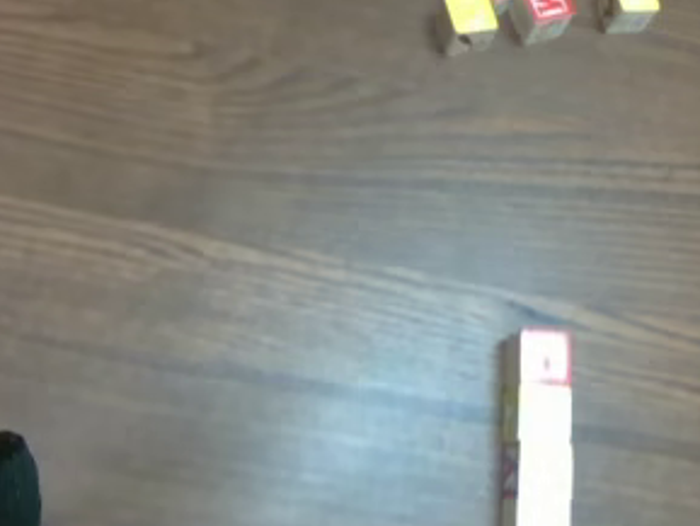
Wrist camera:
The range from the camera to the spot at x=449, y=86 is 514 mm.
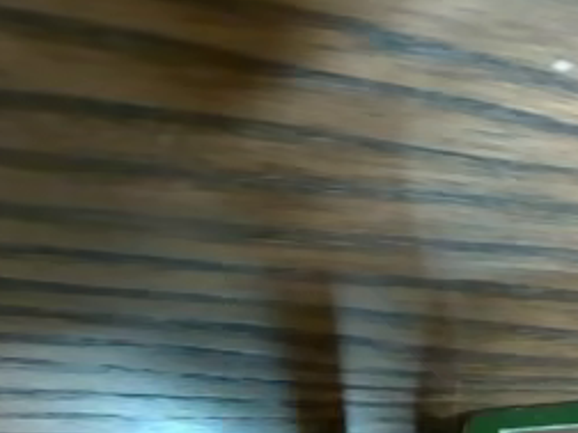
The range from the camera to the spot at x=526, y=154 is 75 mm.
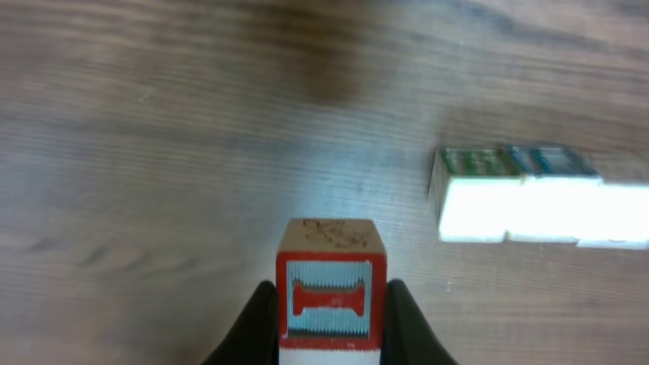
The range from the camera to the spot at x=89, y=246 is 214 mm.
